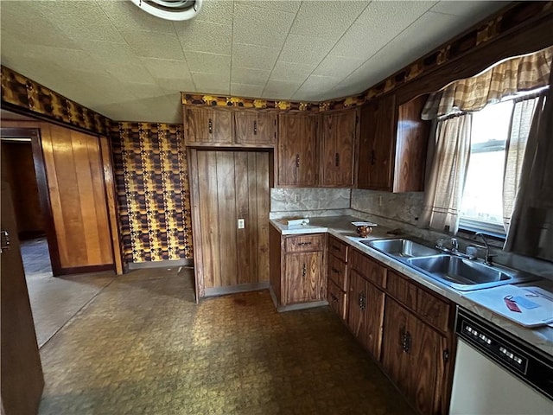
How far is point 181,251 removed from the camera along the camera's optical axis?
407 cm

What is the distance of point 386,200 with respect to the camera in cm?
259

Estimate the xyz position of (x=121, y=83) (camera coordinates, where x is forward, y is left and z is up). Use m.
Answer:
(2.14, 1.43, 1.14)

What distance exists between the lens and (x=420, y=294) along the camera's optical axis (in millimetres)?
1402

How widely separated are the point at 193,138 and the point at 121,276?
2674mm

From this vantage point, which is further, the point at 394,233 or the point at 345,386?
the point at 394,233

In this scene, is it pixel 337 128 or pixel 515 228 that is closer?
pixel 515 228

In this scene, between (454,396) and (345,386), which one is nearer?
(454,396)

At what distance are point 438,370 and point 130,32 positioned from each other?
263 cm

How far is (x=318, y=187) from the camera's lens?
283cm

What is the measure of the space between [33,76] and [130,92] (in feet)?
2.26

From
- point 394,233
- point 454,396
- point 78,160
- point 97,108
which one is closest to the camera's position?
point 454,396

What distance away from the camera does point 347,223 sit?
283cm

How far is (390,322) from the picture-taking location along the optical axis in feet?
5.51

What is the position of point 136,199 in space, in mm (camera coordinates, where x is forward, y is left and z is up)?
(3805, 2279, 134)

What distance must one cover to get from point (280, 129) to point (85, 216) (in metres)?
3.34

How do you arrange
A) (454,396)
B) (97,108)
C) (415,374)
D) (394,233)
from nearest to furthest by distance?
1. (454,396)
2. (415,374)
3. (394,233)
4. (97,108)

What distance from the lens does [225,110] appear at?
2.51 metres

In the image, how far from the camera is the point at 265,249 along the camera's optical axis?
320 centimetres

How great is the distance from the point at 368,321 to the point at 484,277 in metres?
0.88

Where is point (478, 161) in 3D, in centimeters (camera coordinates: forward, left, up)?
(176, -153, 35)

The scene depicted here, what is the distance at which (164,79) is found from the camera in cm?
207

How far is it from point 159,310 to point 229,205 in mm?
1472
